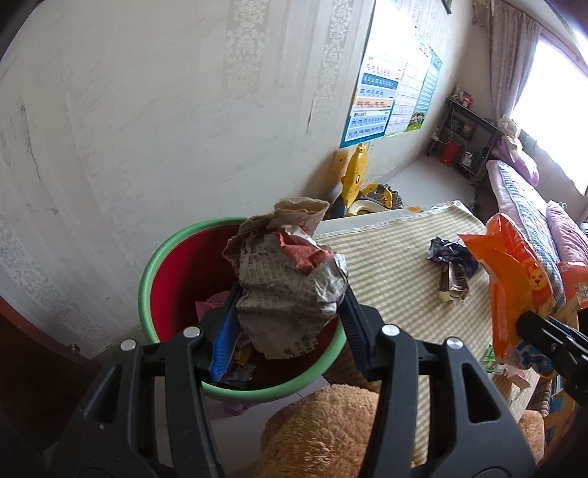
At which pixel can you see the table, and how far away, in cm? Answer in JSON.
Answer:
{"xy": [397, 264], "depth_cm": 33.7}

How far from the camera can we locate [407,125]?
1.15m

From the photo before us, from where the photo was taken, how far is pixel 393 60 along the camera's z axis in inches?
24.27

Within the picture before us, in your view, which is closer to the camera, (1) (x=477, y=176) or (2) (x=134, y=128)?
(2) (x=134, y=128)

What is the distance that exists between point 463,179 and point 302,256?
8.714ft

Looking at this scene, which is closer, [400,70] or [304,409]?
[304,409]

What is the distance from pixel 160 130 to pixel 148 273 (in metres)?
0.23

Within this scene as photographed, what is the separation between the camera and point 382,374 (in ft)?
0.20

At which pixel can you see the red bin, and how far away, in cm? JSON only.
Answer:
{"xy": [172, 272], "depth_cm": 27.5}

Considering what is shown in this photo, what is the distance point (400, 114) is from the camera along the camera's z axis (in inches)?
38.54

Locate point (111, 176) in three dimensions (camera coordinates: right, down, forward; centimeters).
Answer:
(-28.9, -8.7, 26.8)

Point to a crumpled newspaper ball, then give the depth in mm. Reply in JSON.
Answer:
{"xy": [290, 272], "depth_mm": 99}

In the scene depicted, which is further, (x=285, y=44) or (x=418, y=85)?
(x=418, y=85)

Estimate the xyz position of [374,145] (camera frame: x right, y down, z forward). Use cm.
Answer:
(38.0, -39.7, 95.3)

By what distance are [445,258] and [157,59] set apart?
569 millimetres

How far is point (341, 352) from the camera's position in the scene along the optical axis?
0.25m

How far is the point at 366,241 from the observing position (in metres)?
0.36

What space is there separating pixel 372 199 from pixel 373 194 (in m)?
0.03

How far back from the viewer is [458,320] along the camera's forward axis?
0.27 metres

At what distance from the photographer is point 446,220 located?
0.45m
